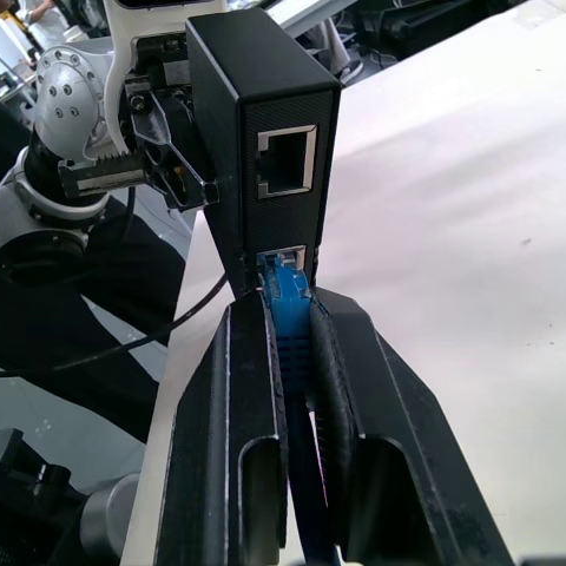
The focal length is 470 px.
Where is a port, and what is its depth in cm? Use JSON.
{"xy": [284, 150], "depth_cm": 9.1}
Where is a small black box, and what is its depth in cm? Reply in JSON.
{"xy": [264, 97], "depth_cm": 8.1}
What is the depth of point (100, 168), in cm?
18.2
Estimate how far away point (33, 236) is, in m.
0.316
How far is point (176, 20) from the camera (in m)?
0.170
